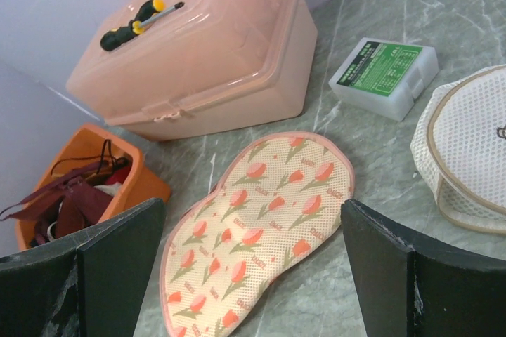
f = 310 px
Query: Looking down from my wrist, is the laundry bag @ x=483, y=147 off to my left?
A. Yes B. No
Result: B
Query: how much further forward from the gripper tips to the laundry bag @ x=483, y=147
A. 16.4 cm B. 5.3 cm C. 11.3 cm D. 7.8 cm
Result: C
